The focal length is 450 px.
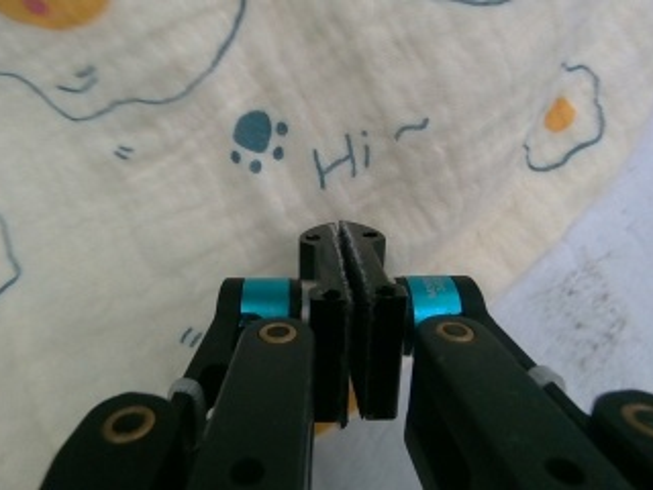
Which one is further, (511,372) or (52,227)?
(52,227)

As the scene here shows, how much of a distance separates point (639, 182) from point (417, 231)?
0.253ft

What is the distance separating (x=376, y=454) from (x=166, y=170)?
95 millimetres

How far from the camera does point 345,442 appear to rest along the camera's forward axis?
0.341 feet

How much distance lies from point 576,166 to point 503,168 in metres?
0.030

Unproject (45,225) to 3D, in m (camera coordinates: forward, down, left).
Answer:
(0.118, -0.005, 0.079)

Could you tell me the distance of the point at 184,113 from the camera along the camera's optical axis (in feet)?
0.448

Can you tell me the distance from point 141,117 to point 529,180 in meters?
0.121

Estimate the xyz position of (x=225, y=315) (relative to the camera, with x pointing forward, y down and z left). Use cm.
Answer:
(8.0, 1.3, 1.9)

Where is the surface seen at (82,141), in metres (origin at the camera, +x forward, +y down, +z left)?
(0.135, -0.033, 0.078)

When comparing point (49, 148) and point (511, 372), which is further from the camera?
point (49, 148)

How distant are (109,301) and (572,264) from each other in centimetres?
12.3

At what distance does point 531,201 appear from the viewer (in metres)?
0.134

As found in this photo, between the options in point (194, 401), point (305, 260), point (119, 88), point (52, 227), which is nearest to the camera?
point (194, 401)

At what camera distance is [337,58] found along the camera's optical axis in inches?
5.39

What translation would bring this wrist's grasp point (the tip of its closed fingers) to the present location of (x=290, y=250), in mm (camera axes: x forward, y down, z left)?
(3, -5, 9)

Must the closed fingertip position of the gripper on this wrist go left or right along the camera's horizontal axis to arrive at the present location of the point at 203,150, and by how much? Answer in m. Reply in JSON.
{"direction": "left", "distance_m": 0.037}

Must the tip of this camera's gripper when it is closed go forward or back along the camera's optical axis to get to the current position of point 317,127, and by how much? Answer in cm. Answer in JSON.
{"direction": "forward", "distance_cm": 1.8}

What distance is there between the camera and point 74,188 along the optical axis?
0.412 ft

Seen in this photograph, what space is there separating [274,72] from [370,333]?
3.83 inches

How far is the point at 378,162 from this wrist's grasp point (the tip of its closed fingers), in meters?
0.034

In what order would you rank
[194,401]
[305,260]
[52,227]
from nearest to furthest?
[194,401], [305,260], [52,227]

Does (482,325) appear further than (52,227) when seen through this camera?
No

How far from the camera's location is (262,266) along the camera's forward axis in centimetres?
11.3

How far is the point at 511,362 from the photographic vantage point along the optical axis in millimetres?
66

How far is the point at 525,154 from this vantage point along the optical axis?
0.133m

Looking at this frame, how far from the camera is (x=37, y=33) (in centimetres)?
15.1
